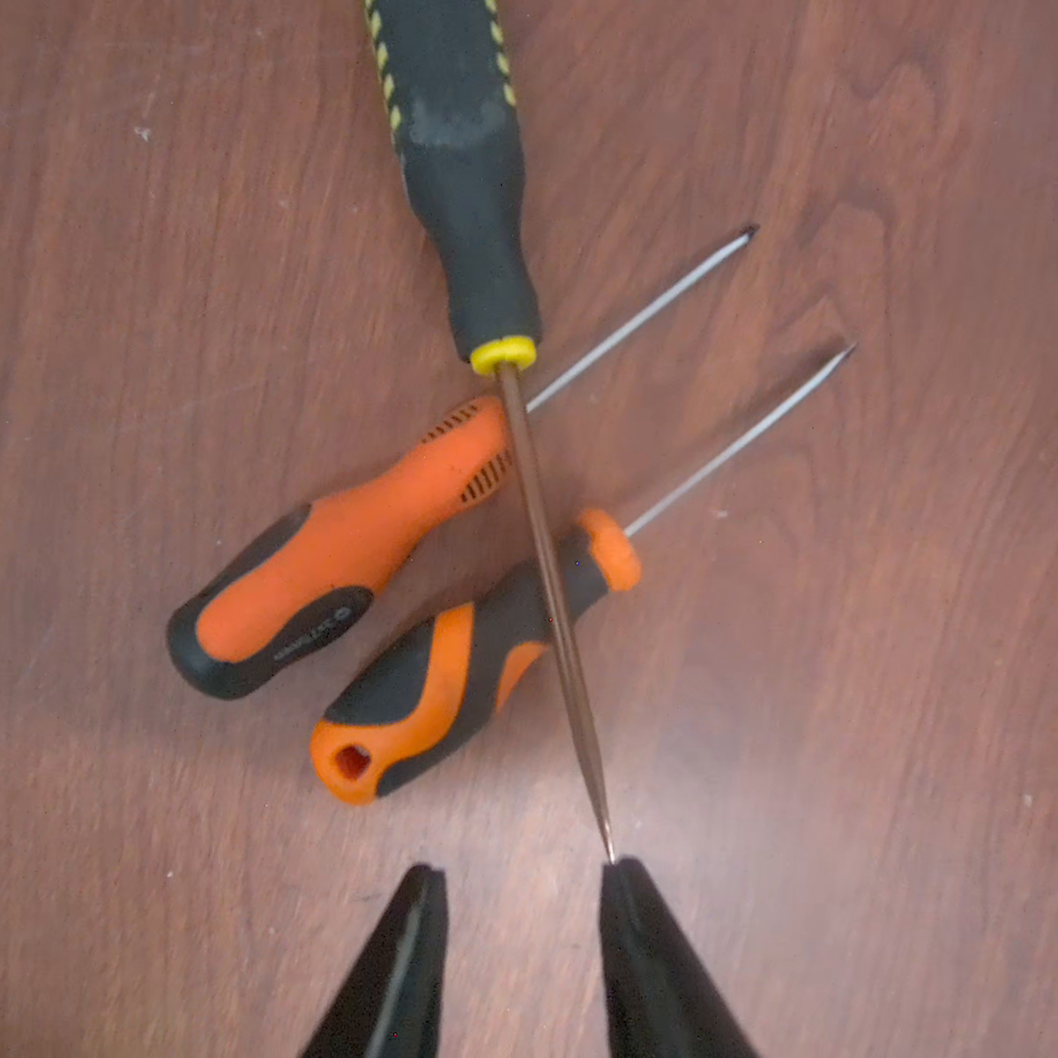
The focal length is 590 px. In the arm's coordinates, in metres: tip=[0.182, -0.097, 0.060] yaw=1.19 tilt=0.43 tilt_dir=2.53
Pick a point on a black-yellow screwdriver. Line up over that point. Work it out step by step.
Black-yellow screwdriver: at (473, 183)
Where the gripper would land: (508, 750)
Offset right in the image ≈ -0.007 m
Offset up in the image ≈ 0.112 m
Image right, in the arm's axes = (cos(yaw), sin(yaw)) = (cos(1.19), sin(1.19)) = (0.372, 0.928)
Image up, in the arm's axes = (-sin(yaw), cos(yaw)) = (-0.928, 0.372)
Move = offset right · image right + offset up · image up = -0.007 · (0.372, 0.928) + 0.112 · (-0.928, 0.372) = (-0.107, 0.035) m
Goal = tip + move = (0.182, -0.097) + (-0.107, 0.035) = (0.075, -0.062) m
Length of the move = √((-0.107)² + 0.035²) = 0.113 m
Lined up before moving (within 0.02 m)? 0.113 ≥ 0.02, so no
